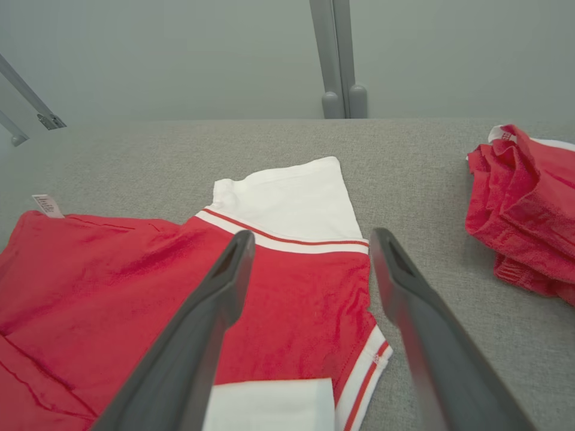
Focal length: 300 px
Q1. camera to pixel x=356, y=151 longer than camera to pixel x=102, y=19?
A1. No.

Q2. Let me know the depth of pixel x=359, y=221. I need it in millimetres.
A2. About 250 mm.

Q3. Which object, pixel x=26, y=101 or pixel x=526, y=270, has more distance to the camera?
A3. Pixel x=26, y=101.

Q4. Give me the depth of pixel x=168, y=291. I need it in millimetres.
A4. About 239 mm.

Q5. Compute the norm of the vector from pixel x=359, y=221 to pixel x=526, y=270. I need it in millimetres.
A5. About 120 mm.

